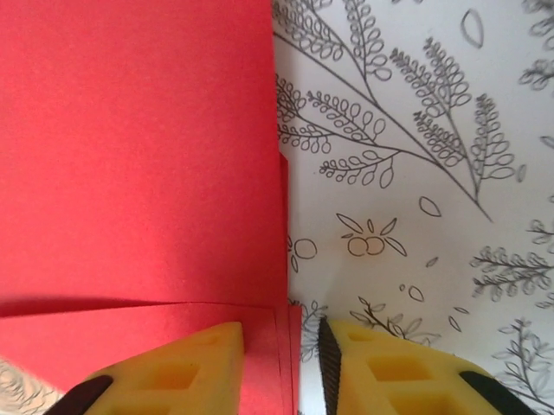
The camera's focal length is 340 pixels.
the paper @ (130,156) distance from viewpoint ... 3.1 inches
the tabletop @ (433,242) range from camera ... 3.2 inches
true distance pixel (239,128) to the tabletop @ (433,242) ... 2.1 inches
pixel (239,128) range from camera ... 2.9 inches
